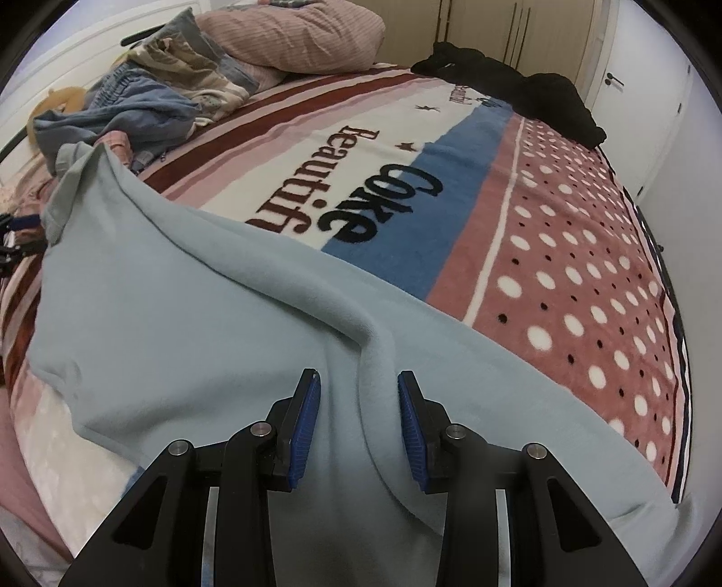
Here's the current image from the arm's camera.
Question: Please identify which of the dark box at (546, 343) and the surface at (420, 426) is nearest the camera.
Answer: The camera can't see the dark box from here.

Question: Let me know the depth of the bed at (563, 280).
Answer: It's 18.1cm away.

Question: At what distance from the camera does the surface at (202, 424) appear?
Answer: I'd estimate 11.2cm.

